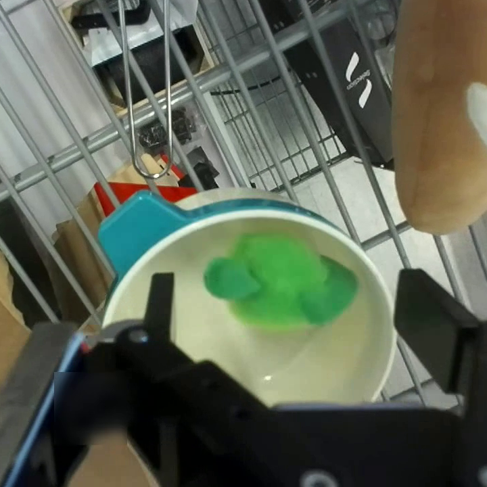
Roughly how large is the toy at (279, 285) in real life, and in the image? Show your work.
Real span ≈ 5.4 cm
Edge pixels: (228, 253), (333, 319)
Span in the image = √((333 - 228)² + (319 - 253)²) = 124 px
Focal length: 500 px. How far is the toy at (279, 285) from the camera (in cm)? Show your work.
Depth = focal length × real span / span in the image = 500 × 5.4 / 124 = 21.8 cm
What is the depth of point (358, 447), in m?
0.087
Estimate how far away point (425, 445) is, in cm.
8.7
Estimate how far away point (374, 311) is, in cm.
21.2
